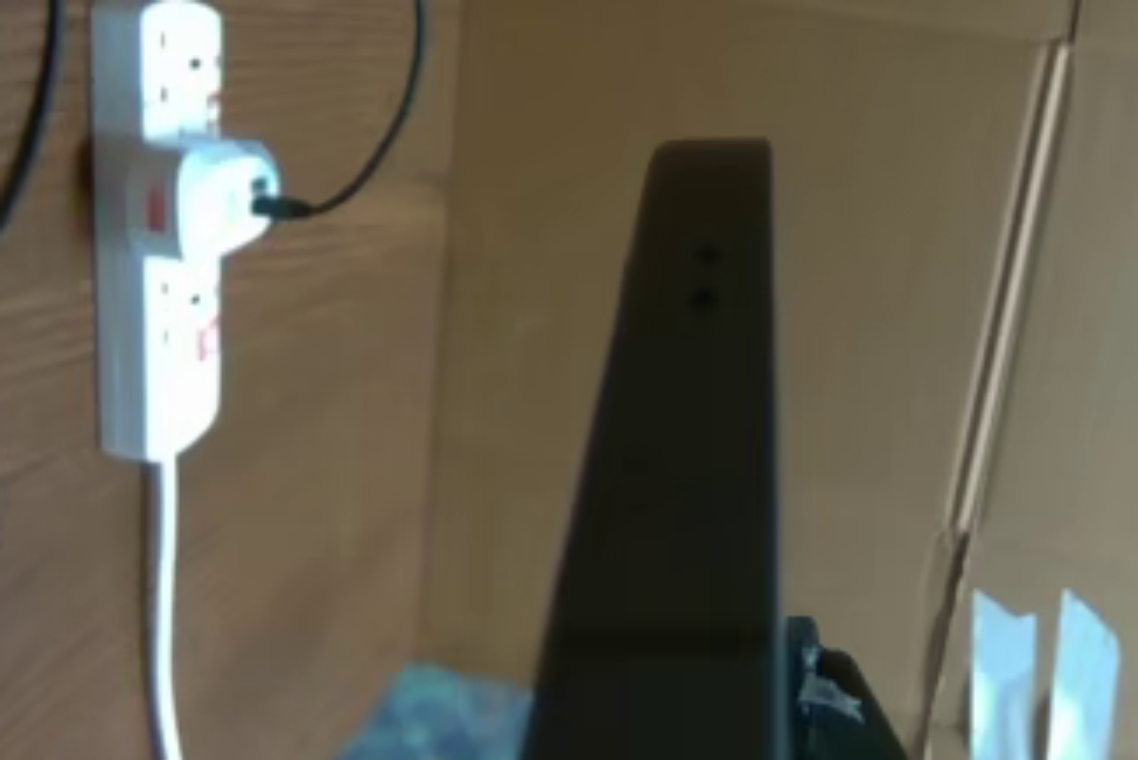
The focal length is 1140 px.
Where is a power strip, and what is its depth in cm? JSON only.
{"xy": [183, 183], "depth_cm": 46.2}
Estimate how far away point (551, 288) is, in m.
0.91
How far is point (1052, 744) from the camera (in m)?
0.94
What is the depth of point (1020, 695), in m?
0.93
